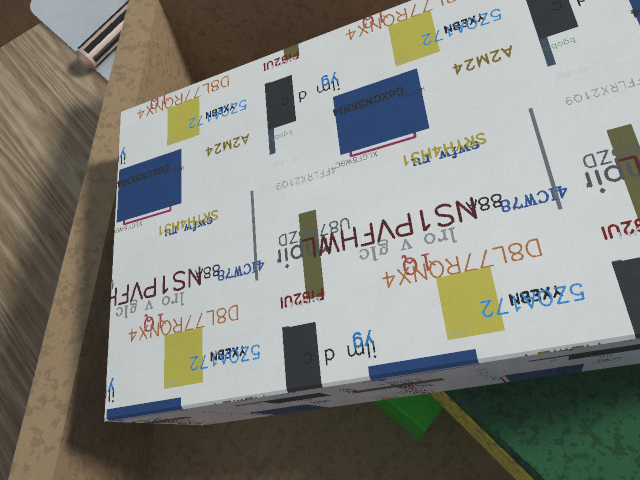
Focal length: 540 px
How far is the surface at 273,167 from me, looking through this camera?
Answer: around 151 mm
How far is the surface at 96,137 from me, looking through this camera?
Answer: around 214 mm
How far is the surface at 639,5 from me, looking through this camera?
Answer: around 125 mm
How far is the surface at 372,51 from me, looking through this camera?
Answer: around 151 mm
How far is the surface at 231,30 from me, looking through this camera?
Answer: around 260 mm
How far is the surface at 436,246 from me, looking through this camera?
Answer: around 125 mm
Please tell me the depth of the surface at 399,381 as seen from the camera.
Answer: around 129 mm
